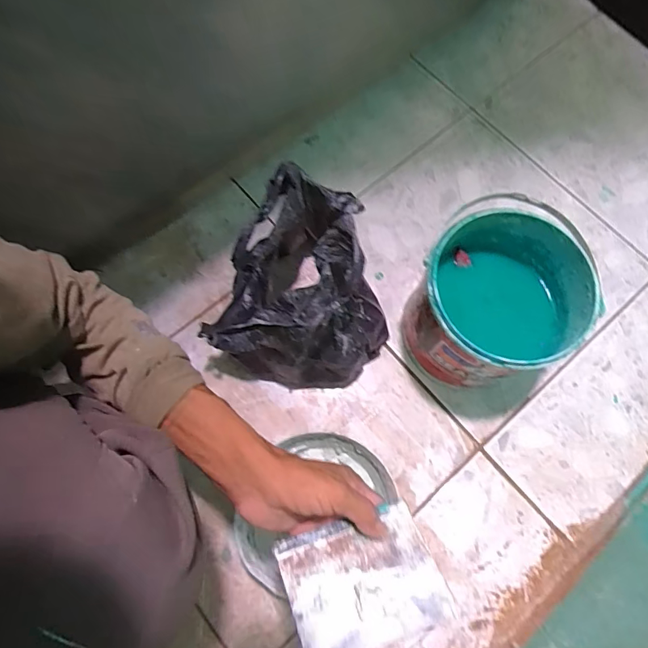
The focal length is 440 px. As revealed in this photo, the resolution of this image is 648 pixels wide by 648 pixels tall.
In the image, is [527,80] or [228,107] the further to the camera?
[527,80]

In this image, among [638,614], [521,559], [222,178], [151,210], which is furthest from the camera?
[222,178]

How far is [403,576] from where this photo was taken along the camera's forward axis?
1.135 feet

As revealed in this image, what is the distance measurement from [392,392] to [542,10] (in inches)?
30.10

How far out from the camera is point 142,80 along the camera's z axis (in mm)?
520

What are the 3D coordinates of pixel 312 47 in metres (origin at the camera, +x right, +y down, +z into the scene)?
(-0.021, -0.488, 0.778)

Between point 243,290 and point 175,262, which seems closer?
point 243,290

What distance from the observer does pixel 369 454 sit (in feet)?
1.772

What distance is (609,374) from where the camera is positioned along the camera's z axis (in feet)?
2.076

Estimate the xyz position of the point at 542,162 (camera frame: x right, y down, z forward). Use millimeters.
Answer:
(364, -270, 736)

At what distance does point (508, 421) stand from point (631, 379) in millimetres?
193

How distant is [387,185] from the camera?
728mm

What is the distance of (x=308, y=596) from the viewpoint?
331mm

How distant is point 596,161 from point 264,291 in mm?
601

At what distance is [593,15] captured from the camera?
81.0cm

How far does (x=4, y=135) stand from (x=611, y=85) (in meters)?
0.936

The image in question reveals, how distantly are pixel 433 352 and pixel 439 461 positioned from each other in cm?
15.9

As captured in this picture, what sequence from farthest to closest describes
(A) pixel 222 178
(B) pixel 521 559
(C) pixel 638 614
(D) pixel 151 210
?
(A) pixel 222 178 → (D) pixel 151 210 → (B) pixel 521 559 → (C) pixel 638 614

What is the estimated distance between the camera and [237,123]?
2.371 feet

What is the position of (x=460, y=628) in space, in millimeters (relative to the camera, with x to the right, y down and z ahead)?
(167, 373, 540)

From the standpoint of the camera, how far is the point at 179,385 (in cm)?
35.9

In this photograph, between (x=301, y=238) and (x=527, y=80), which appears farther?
(x=527, y=80)

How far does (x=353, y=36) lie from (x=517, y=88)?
0.304 m
